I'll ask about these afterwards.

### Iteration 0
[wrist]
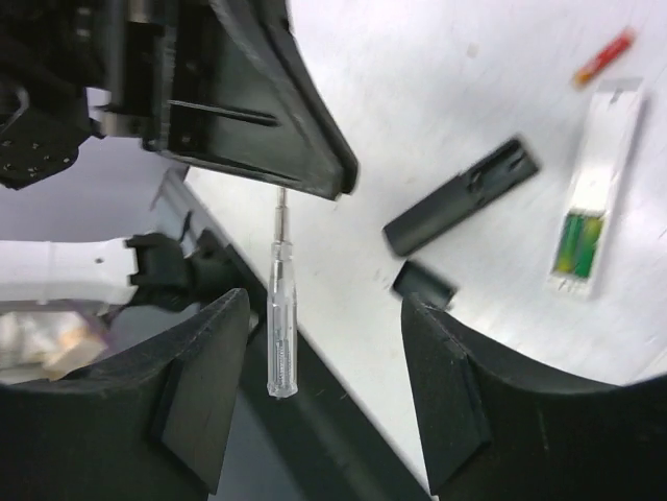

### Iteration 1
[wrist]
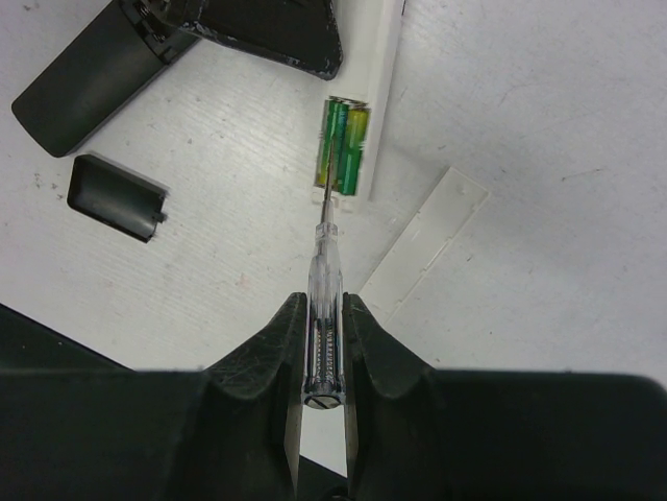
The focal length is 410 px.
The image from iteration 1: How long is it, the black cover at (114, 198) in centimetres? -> 6
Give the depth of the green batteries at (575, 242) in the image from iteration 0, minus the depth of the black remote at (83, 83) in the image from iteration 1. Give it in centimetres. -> 6
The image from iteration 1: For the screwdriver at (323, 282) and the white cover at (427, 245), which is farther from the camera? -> white cover
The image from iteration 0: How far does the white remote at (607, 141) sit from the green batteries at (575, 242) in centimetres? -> 7
